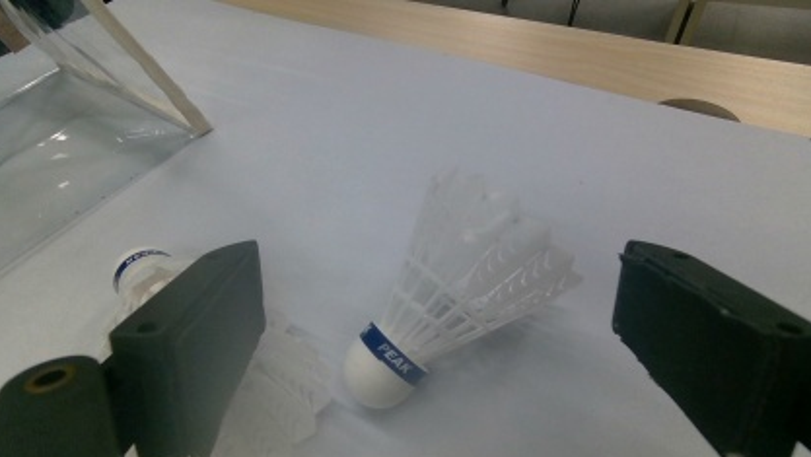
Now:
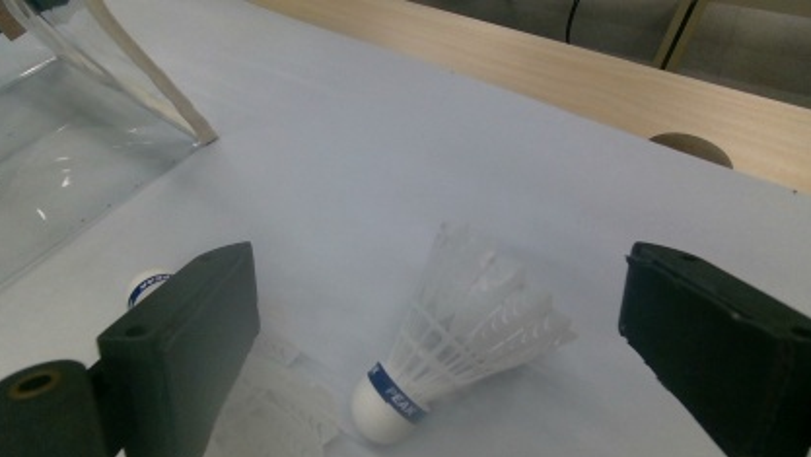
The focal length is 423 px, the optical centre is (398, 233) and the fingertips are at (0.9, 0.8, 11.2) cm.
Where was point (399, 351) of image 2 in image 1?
[392, 306]
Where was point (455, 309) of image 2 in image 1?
[446, 252]
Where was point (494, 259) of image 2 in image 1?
[486, 195]
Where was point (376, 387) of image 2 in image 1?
[368, 346]
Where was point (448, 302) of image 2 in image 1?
[439, 245]
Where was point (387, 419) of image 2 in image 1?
[382, 379]
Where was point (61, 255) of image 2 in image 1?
[53, 246]
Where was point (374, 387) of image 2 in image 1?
[366, 346]
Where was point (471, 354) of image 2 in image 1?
[467, 302]
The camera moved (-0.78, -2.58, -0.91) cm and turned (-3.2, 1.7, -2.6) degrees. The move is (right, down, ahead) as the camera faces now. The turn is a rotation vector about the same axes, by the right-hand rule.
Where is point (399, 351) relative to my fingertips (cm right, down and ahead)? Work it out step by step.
In image 1: (392, 306)
Lens distortion: small
With the camera's turn undone = (392, 306) rotated by (3.2, -1.7, 2.6) degrees = (377, 281)
Shift in y = 281 - 351 = -70 px
Pixels from centre = 281 - 233 = 48 px
Depth = (focal length * move down - pixels from centre * move ahead) / shift = (423 * (-2.58) - 48 * (-0.91)) / (-70) = (-1091.34 - (-43.68)) / (-70) = -1047.66 / (-70) = 15.0 cm
Right of the camera = (x - centre x) * depth / focal length = (399 - 398) * 15.0 / 423 = 0.0 cm
Down from the camera = (y - centre y) * depth / focal length = (351 - 233) * 15.0 / 423 = 4.2 cm
From the fingertips = (right, down, depth) - fingertips = (0.0, 4.2, 15.0) - (0.9, 0.8, 11.2) = (-0.9, 3.4, 3.8) cm
Between the fingers? no
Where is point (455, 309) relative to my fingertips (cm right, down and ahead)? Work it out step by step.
In image 1: (446, 252)
Lens distortion: small
With the camera's turn undone = (446, 252) rotated by (3.2, -1.7, 2.6) degrees = (433, 230)
Shift in y = 230 - 309 = -79 px
Pixels from centre = 230 - 233 = -3 px
Depth = (focal length * move down - pixels from centre * move ahead) / shift = (423 * (-2.58) - (-3) * (-0.91)) / (-79) = (-1091.34 - 2.73) / (-79) = -1094.07 / (-79) = 13.8 cm
Right of the camera = (x - centre x) * depth / focal length = (455 - 398) * 13.8 / 423 = 1.9 cm
Down from the camera = (y - centre y) * depth / focal length = (309 - 233) * 13.8 / 423 = 2.5 cm
From the fingertips = (right, down, depth) - fingertips = (1.9, 2.5, 13.8) - (0.9, 0.8, 11.2) = (1.0, 1.7, 2.6) cm
Between the fingers? no
